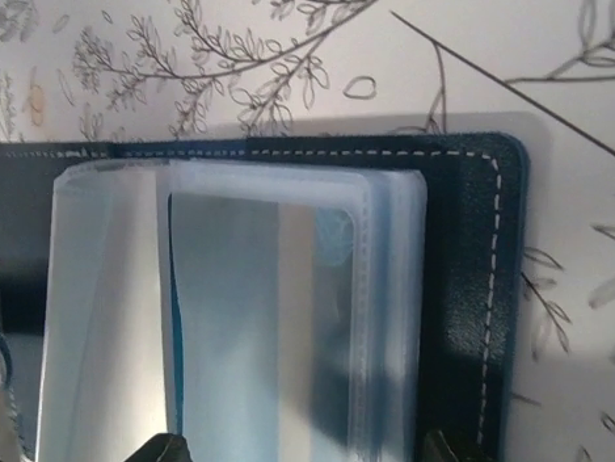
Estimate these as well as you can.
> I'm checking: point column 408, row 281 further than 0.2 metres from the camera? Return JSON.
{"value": false}
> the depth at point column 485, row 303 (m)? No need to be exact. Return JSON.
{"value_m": 0.09}
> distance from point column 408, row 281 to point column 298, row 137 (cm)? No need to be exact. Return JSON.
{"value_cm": 4}
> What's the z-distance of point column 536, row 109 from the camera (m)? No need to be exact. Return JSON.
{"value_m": 0.08}
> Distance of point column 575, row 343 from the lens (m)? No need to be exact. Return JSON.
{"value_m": 0.08}
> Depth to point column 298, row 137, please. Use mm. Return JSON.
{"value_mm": 114}
